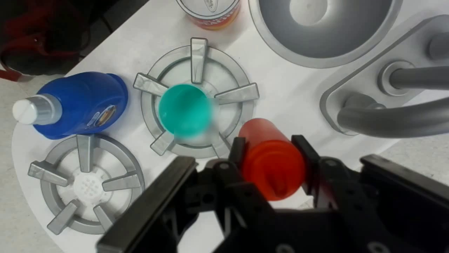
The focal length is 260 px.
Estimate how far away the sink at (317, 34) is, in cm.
27.8
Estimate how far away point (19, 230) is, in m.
0.847
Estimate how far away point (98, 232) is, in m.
0.330
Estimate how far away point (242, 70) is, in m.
0.283
